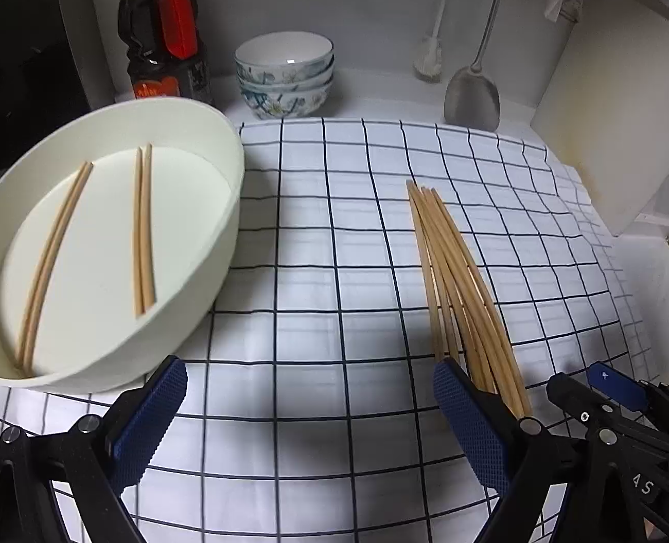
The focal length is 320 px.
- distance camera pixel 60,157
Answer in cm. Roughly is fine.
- About 23 cm.
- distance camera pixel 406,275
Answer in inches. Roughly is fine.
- About 10 in.
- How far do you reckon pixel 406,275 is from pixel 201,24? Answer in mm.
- About 413 mm.
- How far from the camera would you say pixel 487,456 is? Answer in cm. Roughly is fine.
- About 7 cm.
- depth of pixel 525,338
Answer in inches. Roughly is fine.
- About 9 in.
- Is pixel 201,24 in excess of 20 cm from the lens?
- Yep.
